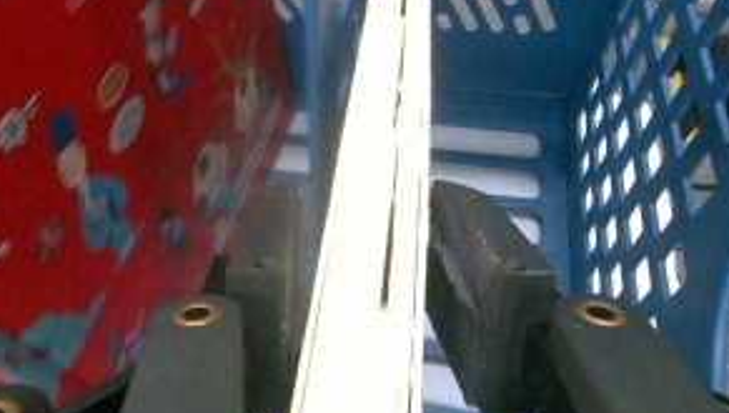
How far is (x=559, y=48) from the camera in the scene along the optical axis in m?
0.236

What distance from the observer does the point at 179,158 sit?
0.552ft

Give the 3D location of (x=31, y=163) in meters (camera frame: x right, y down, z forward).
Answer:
(-0.070, -0.009, 0.107)

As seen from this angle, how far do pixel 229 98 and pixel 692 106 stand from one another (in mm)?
144

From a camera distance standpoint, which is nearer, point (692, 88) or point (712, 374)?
point (712, 374)

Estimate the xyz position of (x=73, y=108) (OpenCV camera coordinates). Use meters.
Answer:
(-0.066, -0.022, 0.117)

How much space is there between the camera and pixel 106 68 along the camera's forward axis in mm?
127

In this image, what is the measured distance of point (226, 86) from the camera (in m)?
0.195

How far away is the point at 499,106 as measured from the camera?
0.266 meters

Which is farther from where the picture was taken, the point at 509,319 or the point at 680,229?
the point at 680,229

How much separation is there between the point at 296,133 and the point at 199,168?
0.309ft

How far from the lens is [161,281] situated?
0.168m

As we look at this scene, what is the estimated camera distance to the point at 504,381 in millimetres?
79

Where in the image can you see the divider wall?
[374, 214]

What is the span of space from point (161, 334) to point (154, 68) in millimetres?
106

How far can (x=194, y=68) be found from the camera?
17.0cm

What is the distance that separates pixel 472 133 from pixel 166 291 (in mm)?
162

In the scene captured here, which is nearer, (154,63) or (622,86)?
(154,63)
